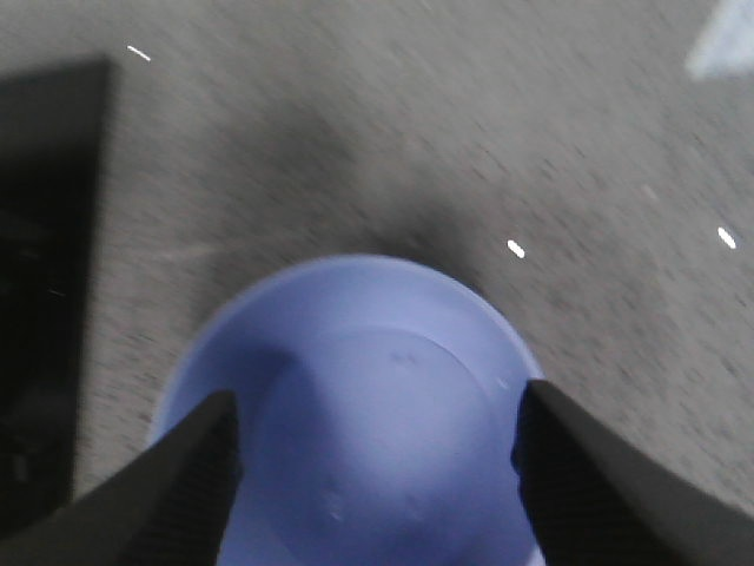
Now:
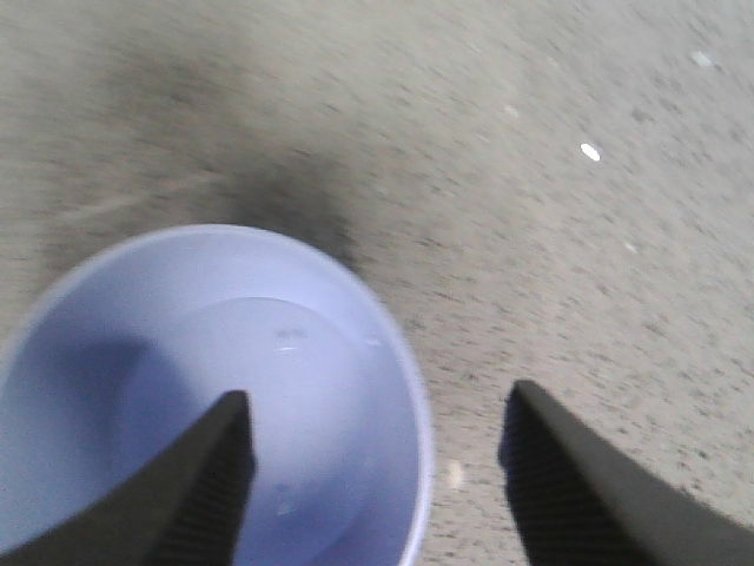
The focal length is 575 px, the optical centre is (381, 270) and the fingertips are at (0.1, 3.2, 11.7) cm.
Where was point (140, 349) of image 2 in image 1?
[287, 360]
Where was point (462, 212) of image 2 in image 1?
[593, 279]
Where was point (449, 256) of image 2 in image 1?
[576, 318]
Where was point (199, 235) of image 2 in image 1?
[351, 265]
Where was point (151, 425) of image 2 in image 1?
[287, 426]
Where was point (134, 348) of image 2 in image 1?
[283, 358]
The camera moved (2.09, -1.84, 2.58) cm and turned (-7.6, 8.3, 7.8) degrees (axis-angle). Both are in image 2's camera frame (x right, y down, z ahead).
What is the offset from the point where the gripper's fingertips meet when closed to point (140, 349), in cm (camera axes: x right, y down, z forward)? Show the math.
In image 1: (287, 360)
Lens distortion: small
Without the rotation = (287, 360) rotated by (7.6, -8.3, -7.8) degrees = (209, 303)
Shift in x = 209 − 140 = 69 px
Pixels from centre = 209 − 381 = -172 px
Depth = (focal length × move right − pixels from centre × move ahead) ÷ shift = (575 × 2.09 − (-172) × 2.58) ÷ 69 = (1201.75 − (-443.76)) ÷ 69 = 1645.51 ÷ 69 = 23.8 cm
Right of the camera = (x − centre x) × depth ÷ focal length = (140 − 381) × 23.8 ÷ 575 = -10.0 cm
Down from the camera = (y − centre y) × depth ÷ focal length = (349 − 270) × 23.8 ÷ 575 = 3.3 cm
From the fingertips = (right, down, depth) − fingertips = (-10.0, 3.3, 23.8) − (0.1, 3.2, 11.7) = (-10.1, 0.1, 12.1) cm
If I closed now, would that point be between the fingertips? no
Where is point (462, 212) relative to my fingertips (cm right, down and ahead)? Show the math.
In image 1: (593, 279)
Lens distortion: small
Without the rotation = (593, 279) rotated by (7.6, -8.3, -7.8) degrees = (498, 181)
Shift in x = 498 − 462 = 36 px
Pixels from centre = 498 − 381 = 117 px
Depth = (focal length × move right − pixels from centre × move ahead) ÷ shift = (575 × 2.09 − 117 × 2.58) ÷ 36 = (1201.75 − 301.86) ÷ 36 = 899.89 ÷ 36 = 25.0 cm
Right of the camera = (x − centre x) × depth ÷ focal length = (462 − 381) × 25.0 ÷ 575 = 3.5 cm
Down from the camera = (y − centre y) × depth ÷ focal length = (212 − 270) × 25.0 ÷ 575 = -2.5 cm
From the fingertips = (right, down, depth) − fingertips = (3.5, -2.5, 25.0) − (0.1, 3.2, 11.7) = (3.4, -5.7, 13.3) cm
If I closed now, would that point be between the fingertips? no
